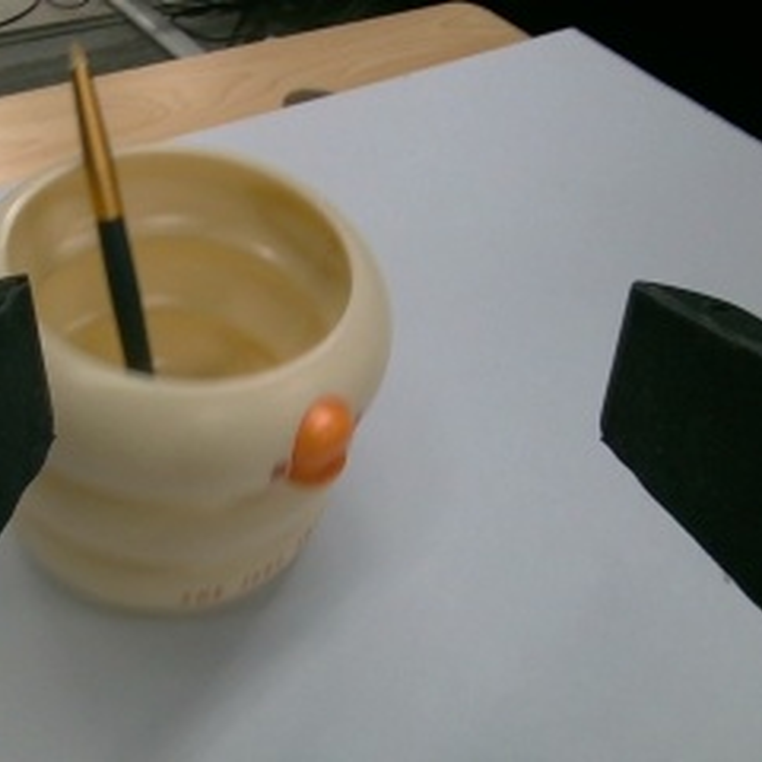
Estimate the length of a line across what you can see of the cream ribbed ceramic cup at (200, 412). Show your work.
Actual size: about 12.1 cm
Opposite edges: (140, 154), (243, 593)
Size in pixels = sqrt((243 - 140)^2 + (593 - 154)^2) = 451 px
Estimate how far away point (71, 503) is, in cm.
15.4
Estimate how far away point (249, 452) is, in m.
0.138
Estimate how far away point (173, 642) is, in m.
0.198
